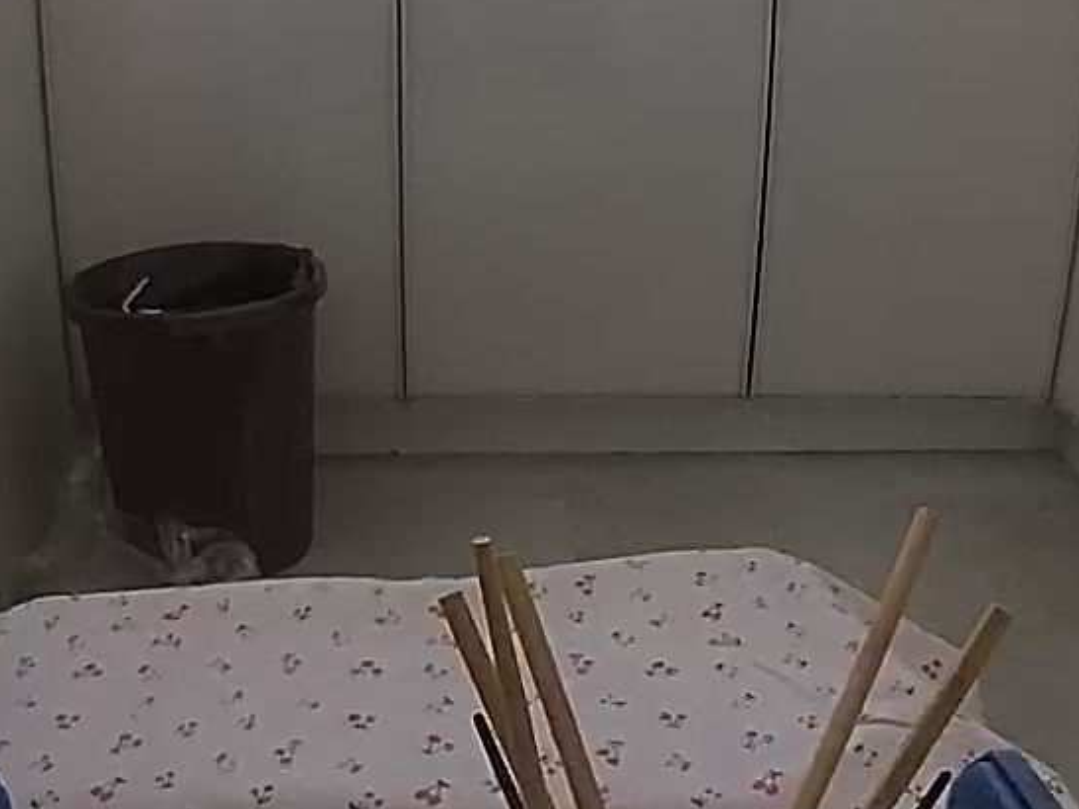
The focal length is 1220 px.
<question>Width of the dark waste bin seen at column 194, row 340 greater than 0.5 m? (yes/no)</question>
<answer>No.</answer>
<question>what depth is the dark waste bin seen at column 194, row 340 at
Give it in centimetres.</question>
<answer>About 106.9 cm.</answer>
